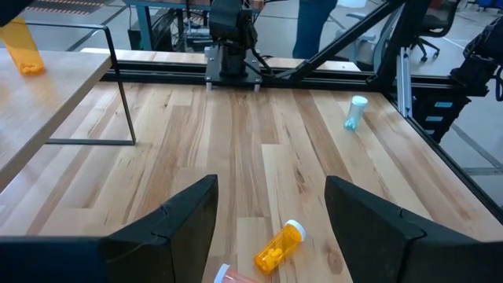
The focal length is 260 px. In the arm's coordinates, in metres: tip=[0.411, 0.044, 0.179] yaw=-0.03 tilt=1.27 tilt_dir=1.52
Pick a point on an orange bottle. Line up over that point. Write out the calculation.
Orange bottle: pixel (14, 32)
Where the gripper would land: below the picture
Error right in the picture ~ -0.240 m
Error up in the picture ~ 0.182 m
Picture right, in the arm's axes = (cos(yaw), sin(yaw)) = (cos(-0.03), sin(-0.03)) = (1.000, -0.030)
Picture up, in the arm's axes = (-sin(yaw), cos(yaw)) = (0.030, 1.000)
Move = error right * picture right + error up * picture up = -0.240 * (1.000, -0.030) + 0.182 * (0.030, 1.000) = (-0.235, 0.189) m
Goal = tip + move = (0.411, 0.044) + (-0.235, 0.189) = (0.176, 0.233) m
Length of the move = sqrt((-0.235)**2 + 0.189**2) = 0.302 m
Lined up before the move (within 0.02 m)? 0.302 >= 0.02, so no
